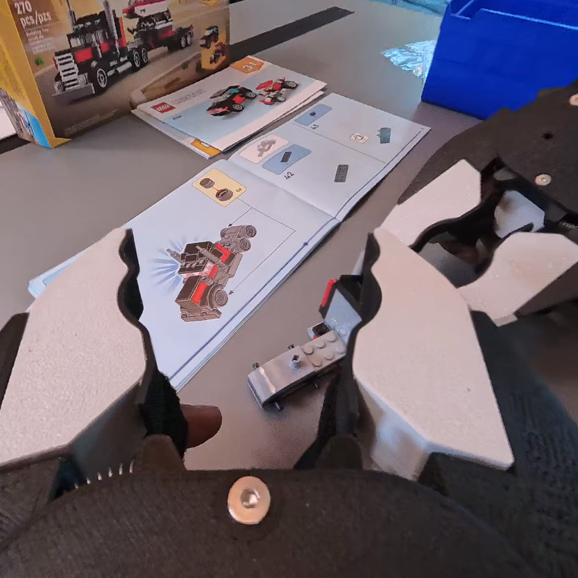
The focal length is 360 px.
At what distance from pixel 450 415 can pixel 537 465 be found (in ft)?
0.043

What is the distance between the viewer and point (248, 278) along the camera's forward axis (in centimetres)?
25.0

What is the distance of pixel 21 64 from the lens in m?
0.251

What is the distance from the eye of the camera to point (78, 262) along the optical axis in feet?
0.322

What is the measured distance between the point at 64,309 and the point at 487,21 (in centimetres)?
44.4

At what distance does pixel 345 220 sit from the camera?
0.299m

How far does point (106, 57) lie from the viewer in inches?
11.90

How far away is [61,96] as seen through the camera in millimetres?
289

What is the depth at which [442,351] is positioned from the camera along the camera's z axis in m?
0.082

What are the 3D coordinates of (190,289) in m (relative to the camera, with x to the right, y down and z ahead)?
(-0.069, -0.002, 0.239)

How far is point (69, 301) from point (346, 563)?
7.8cm

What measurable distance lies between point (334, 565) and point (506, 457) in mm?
35

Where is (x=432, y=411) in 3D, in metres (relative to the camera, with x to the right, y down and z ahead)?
(0.025, 0.021, 0.070)

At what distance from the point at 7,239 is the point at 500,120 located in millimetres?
330

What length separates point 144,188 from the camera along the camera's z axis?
0.293 meters

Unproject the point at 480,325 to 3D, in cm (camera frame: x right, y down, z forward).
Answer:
(4.3, 0.7, 8.9)

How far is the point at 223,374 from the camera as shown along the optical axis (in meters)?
0.209
